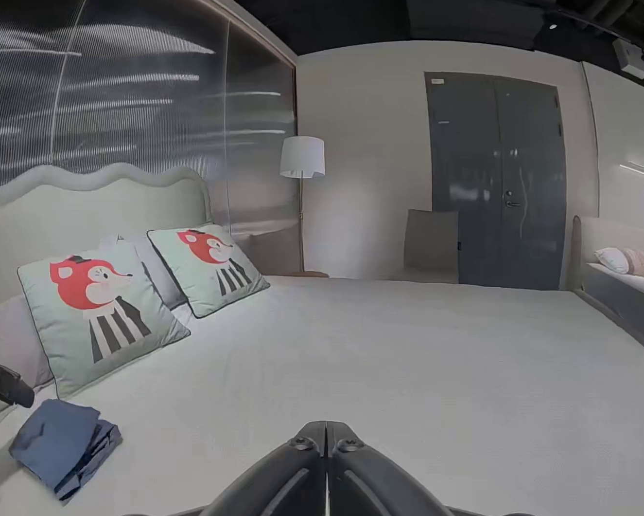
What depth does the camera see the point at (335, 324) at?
~30.6 inches
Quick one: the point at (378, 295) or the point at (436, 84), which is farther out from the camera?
the point at (436, 84)
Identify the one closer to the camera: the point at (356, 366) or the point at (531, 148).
the point at (356, 366)
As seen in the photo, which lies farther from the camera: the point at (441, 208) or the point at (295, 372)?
the point at (441, 208)
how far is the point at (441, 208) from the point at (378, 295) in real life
~75.0 inches
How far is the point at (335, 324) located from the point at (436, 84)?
~108.7 inches
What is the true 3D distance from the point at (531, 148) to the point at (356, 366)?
~114.1 inches
